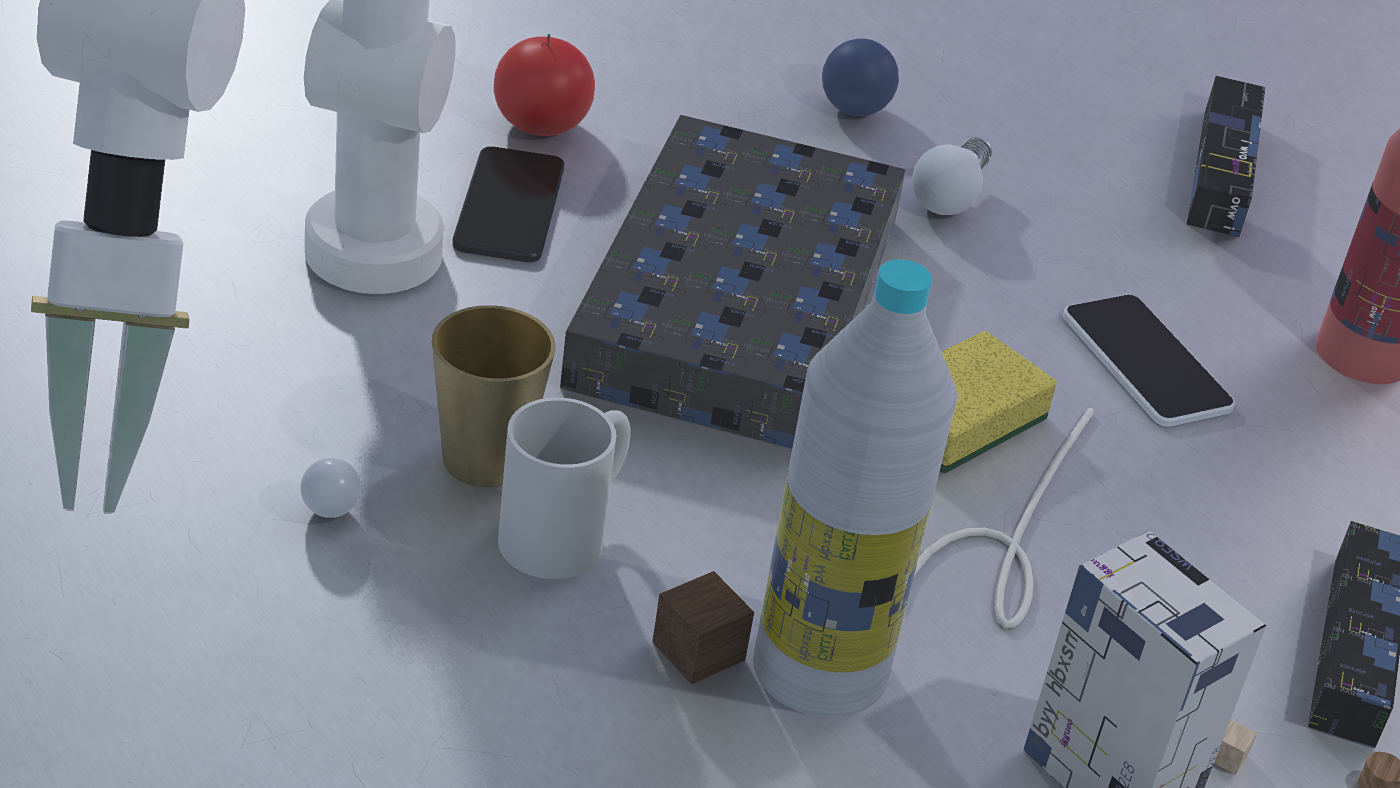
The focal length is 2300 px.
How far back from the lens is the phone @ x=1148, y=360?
5.8 feet
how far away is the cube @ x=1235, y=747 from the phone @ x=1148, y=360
1.3 feet
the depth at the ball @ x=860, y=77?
6.4 feet
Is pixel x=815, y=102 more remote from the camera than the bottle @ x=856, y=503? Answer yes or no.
yes
